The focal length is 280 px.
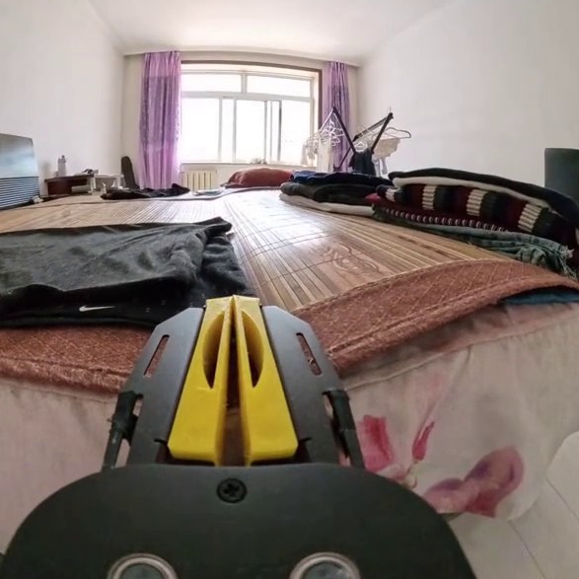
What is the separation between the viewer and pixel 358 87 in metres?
4.106

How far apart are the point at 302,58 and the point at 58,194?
4.402 metres

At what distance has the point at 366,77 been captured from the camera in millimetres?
3832

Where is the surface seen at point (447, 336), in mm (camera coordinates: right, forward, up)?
(115, 188, -35)

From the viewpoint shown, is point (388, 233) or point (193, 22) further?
point (193, 22)

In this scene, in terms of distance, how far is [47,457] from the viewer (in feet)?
0.320

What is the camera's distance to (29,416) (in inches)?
4.07

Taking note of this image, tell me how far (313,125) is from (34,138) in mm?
4270

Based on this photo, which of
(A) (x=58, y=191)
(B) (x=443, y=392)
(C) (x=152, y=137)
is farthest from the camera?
(C) (x=152, y=137)

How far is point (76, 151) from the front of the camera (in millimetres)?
2291

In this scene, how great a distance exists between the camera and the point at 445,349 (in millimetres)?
183

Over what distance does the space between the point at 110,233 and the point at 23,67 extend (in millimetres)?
2508

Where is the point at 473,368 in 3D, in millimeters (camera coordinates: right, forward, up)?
(132, 174, -56)

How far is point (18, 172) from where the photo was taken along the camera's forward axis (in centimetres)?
136.7

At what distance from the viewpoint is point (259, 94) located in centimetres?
405.0

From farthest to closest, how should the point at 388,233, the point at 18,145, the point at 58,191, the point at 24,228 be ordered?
1. the point at 58,191
2. the point at 18,145
3. the point at 24,228
4. the point at 388,233

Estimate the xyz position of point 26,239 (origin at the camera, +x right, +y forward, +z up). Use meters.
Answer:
(-0.556, 0.412, 0.100)

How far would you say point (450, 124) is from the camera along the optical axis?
251.5 cm

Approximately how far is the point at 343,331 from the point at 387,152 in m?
3.363

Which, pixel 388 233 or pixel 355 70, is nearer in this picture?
pixel 388 233

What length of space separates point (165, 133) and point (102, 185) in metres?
1.960

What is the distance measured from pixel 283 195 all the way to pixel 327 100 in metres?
4.298

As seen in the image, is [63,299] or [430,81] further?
[430,81]
